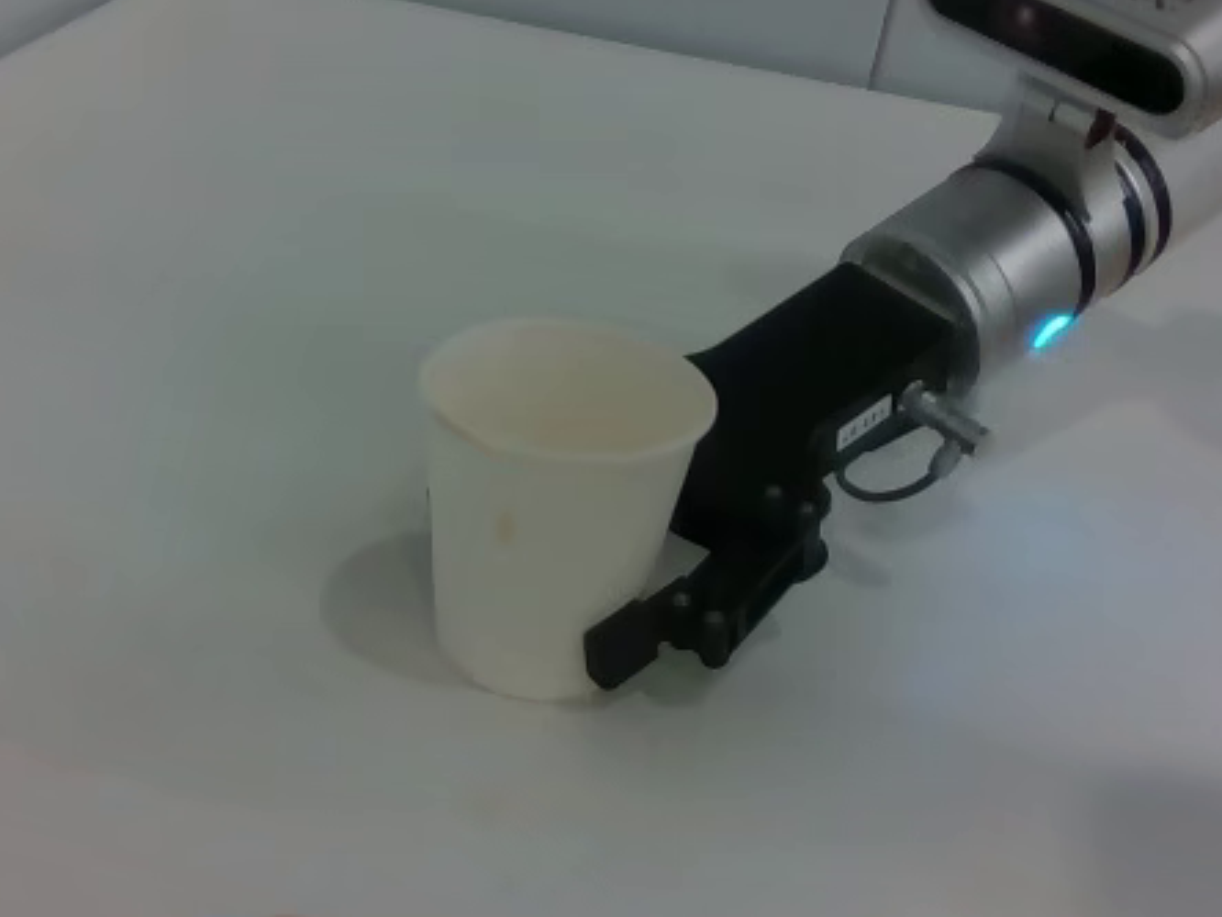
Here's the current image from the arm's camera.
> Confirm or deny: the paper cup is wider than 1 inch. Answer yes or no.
Yes.
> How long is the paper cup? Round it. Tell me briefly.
Judging from the image, the paper cup is about 4 inches long.
